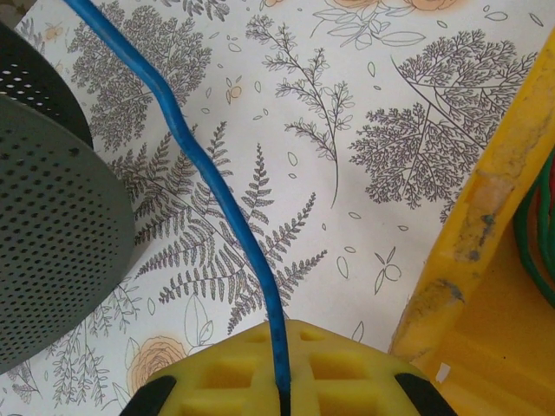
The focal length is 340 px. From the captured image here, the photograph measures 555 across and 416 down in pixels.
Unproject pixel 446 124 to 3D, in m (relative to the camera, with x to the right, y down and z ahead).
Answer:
(0.073, -0.037, 0.149)

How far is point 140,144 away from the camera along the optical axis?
218 mm

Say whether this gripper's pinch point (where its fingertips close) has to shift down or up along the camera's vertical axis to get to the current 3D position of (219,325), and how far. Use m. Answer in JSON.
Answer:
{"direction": "down", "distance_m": 0.022}

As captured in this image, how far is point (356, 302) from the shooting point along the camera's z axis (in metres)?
0.144

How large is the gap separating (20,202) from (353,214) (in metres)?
0.131

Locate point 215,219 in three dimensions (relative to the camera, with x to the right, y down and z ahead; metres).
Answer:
(-0.035, 0.006, 0.182)

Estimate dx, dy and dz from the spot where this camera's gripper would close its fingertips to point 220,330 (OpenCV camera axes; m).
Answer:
(-0.030, 0.024, 0.071)

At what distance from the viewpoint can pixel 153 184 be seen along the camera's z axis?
0.205 m

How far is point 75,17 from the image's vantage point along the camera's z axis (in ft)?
0.940

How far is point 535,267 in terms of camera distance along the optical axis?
118 millimetres

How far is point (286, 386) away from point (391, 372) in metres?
0.020

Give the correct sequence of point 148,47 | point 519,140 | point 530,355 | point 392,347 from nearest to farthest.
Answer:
1. point 519,140
2. point 392,347
3. point 530,355
4. point 148,47

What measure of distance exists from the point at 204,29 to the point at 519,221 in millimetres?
209

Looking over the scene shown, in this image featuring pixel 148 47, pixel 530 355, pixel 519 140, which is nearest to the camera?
pixel 519 140

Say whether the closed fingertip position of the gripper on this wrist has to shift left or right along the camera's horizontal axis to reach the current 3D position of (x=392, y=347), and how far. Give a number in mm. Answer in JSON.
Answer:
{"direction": "right", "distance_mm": 29}

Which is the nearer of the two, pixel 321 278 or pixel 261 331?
pixel 261 331

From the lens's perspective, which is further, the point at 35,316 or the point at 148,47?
the point at 148,47

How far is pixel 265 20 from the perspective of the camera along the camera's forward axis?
204 mm

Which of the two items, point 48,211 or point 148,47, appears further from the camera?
point 148,47

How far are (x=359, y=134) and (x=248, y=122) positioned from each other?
63 millimetres

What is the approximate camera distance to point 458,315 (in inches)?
2.77

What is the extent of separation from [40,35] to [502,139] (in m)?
0.377

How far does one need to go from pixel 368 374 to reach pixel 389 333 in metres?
0.080

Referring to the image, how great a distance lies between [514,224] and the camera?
0.406 feet

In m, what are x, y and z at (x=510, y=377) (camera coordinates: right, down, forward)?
(0.080, 0.059, 0.117)

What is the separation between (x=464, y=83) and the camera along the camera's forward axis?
15.0cm

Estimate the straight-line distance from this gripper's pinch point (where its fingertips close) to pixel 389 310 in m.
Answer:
0.064
